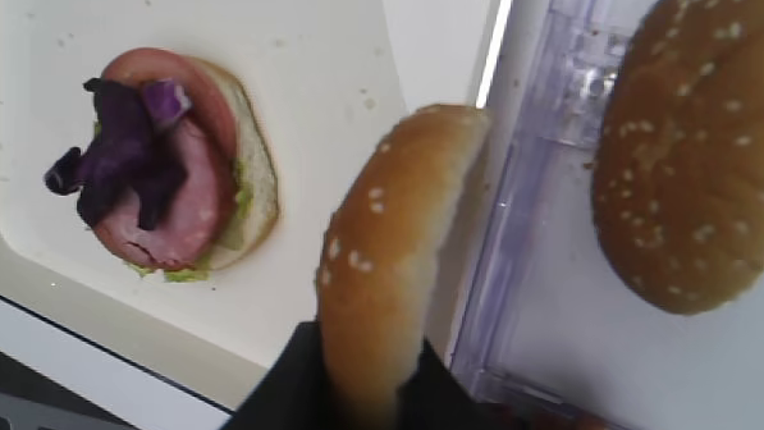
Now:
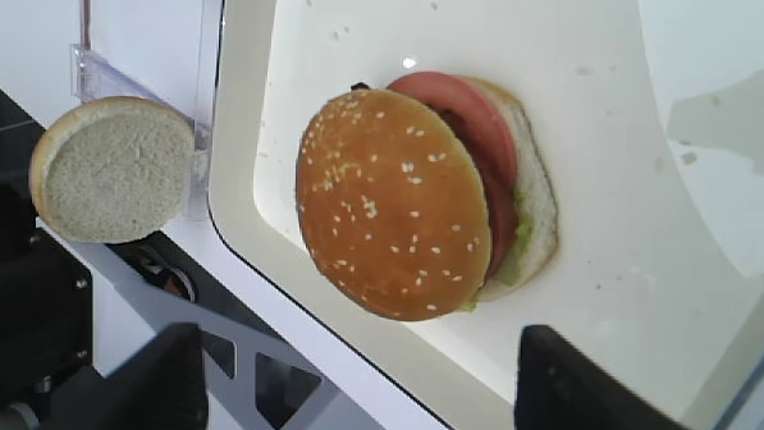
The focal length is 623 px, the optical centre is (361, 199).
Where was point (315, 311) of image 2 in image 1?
[69, 331]
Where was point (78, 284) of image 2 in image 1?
out of view
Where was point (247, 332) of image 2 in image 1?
[25, 405]
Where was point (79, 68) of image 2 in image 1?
out of view
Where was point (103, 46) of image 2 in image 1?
out of view
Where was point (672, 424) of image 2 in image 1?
on the gripper
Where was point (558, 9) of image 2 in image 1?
out of view
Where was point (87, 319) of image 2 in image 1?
out of view
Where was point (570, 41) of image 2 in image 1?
[267, 20]
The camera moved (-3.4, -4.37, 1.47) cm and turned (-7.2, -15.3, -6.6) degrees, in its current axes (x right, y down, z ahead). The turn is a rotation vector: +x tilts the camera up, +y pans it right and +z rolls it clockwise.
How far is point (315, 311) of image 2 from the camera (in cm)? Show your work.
Same point in image 1: (69, 331)
Lens distortion: small
With the camera's turn undone = (69, 331) rotated by (7.2, 15.3, 6.6) degrees = (248, 221)
Parallax in y = 221 - 311 = -90 px
Pixels from centre = 221 - 199 = 22 px
Depth = (focal length · move down - pixels from centre · move ahead) / parallax = (623 · (-4.37) - 22 · 1.47) / (-90) = (-2722.51 - 32.34) / (-90) = -2754.85 / (-90) = 30.6 cm
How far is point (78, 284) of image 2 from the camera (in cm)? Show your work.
Same point in image 1: out of view, so can't triangulate
Depth ≈ 46.6 cm
